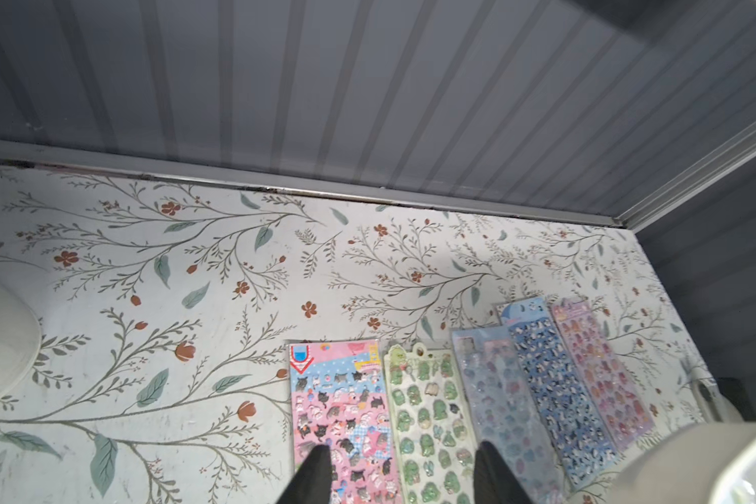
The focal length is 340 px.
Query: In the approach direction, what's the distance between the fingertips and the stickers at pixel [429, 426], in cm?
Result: around 18.8 centimeters
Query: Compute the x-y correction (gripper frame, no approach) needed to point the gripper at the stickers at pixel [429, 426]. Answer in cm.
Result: 3.1 centimeters right; 21.6 centimeters down
